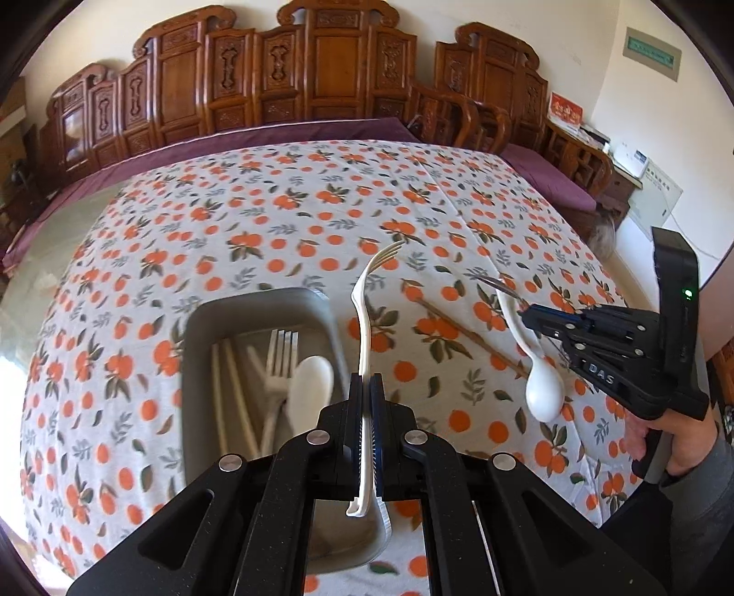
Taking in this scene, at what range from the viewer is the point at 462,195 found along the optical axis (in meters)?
0.465

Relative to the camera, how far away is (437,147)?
611mm

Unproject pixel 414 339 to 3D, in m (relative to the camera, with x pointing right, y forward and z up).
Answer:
(0.047, 0.273, -0.026)

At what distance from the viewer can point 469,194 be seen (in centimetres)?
47.0

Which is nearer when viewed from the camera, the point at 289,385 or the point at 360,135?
the point at 289,385

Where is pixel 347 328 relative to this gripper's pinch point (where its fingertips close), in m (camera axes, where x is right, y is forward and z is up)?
(-0.018, 0.142, 0.018)

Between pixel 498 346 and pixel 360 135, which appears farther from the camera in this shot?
pixel 360 135

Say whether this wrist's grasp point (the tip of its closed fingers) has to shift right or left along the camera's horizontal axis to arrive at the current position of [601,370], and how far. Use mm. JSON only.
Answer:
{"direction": "right", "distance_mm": 154}

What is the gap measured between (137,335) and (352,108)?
3.969 feet

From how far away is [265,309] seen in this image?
23.4 centimetres

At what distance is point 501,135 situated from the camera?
2.215ft

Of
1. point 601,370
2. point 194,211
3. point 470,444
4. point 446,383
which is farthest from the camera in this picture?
point 194,211

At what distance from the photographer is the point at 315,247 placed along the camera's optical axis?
0.337m

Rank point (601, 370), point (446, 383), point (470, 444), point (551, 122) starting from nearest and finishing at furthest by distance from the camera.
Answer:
point (601, 370) < point (470, 444) < point (446, 383) < point (551, 122)

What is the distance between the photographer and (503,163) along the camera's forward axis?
632 millimetres

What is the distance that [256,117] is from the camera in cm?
93.9

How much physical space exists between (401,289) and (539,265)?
0.785 ft

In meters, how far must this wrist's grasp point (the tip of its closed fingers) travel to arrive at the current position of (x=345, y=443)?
0.052

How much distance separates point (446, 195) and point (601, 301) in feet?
1.072

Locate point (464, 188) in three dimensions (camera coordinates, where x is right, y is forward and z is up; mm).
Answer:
(187, 483, 237)

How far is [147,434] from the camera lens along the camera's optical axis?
7.11 inches

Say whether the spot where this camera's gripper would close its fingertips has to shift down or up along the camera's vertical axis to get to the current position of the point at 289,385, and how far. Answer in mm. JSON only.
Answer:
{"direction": "down", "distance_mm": 26}

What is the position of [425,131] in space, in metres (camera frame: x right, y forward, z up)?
(0.226, 0.917, 0.701)

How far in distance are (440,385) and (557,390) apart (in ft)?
0.400

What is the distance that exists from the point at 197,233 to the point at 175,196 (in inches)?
6.30

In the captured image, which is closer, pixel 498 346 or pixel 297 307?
pixel 297 307

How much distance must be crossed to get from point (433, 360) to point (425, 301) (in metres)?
0.070
